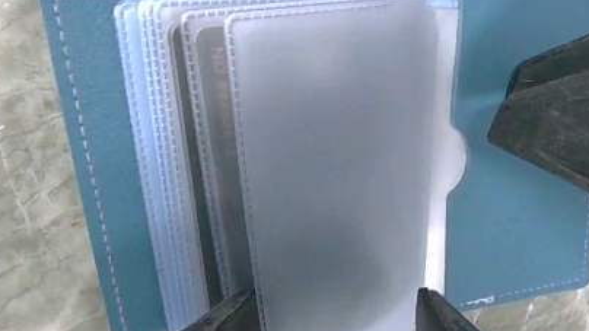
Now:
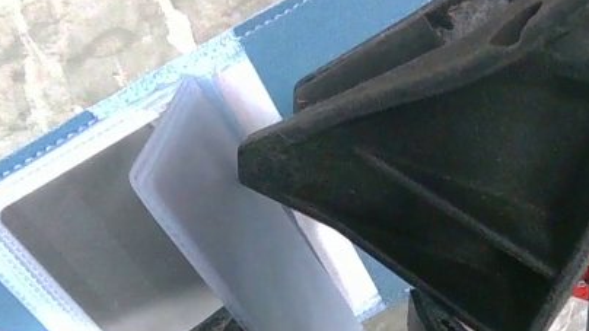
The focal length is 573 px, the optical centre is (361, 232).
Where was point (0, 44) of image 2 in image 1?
out of view
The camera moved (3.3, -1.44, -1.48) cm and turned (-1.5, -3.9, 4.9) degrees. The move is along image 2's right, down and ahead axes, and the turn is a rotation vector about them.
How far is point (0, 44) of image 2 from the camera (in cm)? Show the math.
Same point in image 1: out of view, so can't triangulate
Depth ≈ 13.7 cm
